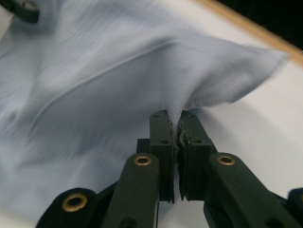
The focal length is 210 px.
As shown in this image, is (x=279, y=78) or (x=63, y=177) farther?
(x=279, y=78)

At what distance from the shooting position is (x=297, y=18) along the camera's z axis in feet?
5.20

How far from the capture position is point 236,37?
1.270 feet

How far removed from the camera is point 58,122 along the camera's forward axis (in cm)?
18.2

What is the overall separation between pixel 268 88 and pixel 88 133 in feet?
0.85

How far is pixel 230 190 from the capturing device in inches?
2.25

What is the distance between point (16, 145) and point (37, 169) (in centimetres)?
3.3

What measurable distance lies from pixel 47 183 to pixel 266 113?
0.855 ft

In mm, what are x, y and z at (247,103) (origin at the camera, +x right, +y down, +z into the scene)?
(128, -15, 273)

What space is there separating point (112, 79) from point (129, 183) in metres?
0.12

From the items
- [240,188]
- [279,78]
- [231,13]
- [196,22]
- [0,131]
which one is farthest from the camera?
[231,13]

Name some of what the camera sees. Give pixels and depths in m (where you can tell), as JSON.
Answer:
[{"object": "shirt", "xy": [96, 89], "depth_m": 0.169}, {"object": "cloth", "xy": [174, 128]}]

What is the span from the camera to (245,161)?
215 millimetres

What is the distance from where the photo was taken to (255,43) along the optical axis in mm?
384

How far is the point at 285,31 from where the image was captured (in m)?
1.70

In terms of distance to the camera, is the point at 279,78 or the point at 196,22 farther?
the point at 196,22

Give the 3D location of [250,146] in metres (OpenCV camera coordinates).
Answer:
(0.111, 0.037, 0.228)

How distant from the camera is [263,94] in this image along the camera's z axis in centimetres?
28.8
